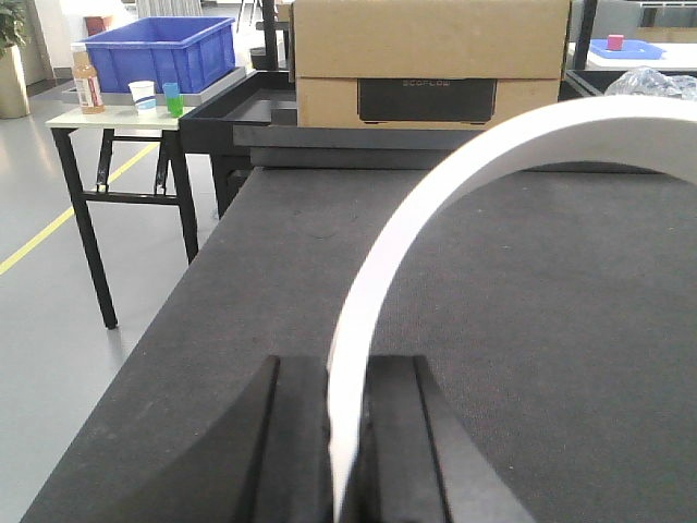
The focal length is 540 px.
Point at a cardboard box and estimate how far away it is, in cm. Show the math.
Location: (430, 53)
Opposite edges: (296, 65), (563, 65)
Size in the image = 563 - 296 = 267 px
True size ~ 45.2 cm
Depth = focal length * true size / size in the image = 540 * 45.2 / 267 = 91.4 cm
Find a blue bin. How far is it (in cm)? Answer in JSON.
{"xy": [163, 49], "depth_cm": 150.5}
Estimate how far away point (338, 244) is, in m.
0.77
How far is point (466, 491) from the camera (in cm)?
7.0
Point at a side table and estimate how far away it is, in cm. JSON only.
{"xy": [98, 113], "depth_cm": 154.6}
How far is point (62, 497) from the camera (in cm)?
42.3
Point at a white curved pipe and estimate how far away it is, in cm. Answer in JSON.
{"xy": [457, 169], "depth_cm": 11.1}
